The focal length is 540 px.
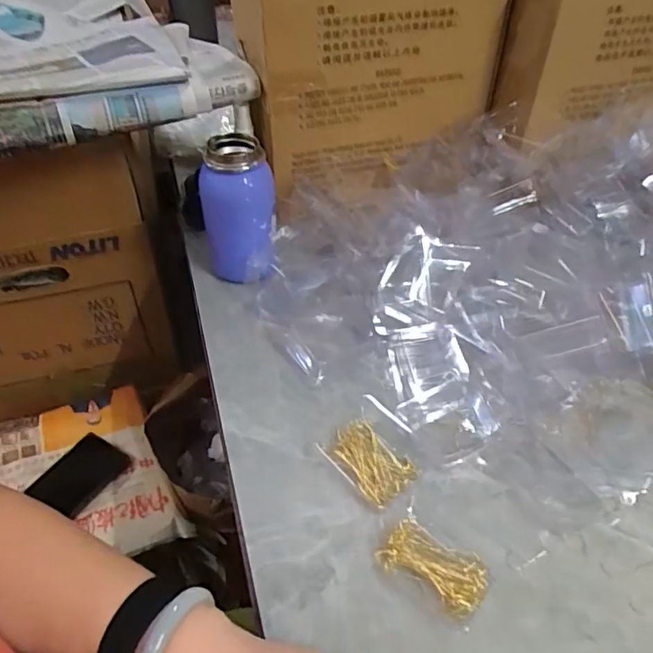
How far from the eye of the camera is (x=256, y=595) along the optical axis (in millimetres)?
368

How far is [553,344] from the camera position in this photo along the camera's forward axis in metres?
0.507

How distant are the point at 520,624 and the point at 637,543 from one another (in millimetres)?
114

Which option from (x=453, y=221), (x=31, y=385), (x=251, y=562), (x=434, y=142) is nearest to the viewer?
(x=251, y=562)

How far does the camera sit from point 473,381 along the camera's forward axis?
0.483 m

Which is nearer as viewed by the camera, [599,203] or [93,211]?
[599,203]

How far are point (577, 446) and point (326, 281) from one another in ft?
0.934

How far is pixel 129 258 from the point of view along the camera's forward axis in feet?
2.402

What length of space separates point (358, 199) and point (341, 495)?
350mm

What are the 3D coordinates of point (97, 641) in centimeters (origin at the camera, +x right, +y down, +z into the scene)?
(-13.2, 18.1, 31.1)

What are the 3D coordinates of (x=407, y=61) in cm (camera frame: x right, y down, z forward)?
(9.1, -29.7, 60.6)

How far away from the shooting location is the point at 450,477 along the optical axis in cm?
42.4

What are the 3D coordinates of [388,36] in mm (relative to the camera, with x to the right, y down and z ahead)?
(66, -308, 574)

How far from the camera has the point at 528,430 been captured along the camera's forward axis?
456 mm

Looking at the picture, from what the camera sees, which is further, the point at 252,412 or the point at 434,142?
the point at 434,142

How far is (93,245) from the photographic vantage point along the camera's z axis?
2.314ft

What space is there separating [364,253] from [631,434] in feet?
1.000

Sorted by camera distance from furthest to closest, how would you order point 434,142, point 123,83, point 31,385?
1. point 31,385
2. point 434,142
3. point 123,83

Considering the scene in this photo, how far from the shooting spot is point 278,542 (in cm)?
38.7

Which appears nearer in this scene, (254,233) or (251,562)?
(251,562)

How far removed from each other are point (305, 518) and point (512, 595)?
0.497ft

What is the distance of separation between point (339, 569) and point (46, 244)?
54.6cm

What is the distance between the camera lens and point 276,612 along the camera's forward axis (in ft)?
1.174
